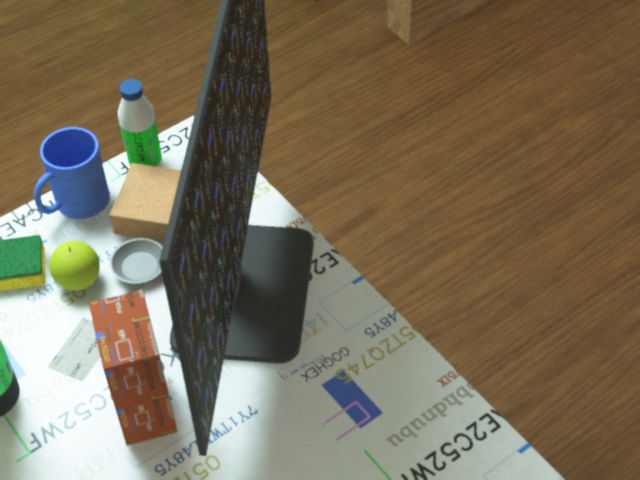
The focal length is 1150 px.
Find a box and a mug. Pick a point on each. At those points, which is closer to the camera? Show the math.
Box: at (133, 366), depth ≈ 127.5 cm
Mug: at (74, 183), depth ≈ 156.7 cm
Compare the depths: 127.5 < 156.7
Closer to the camera: box
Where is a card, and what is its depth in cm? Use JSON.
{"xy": [77, 352], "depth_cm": 148.3}
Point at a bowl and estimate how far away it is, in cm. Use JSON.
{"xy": [136, 260], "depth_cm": 157.2}
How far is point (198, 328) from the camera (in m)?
1.191
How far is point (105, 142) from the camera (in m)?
2.591
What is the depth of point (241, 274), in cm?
154.2
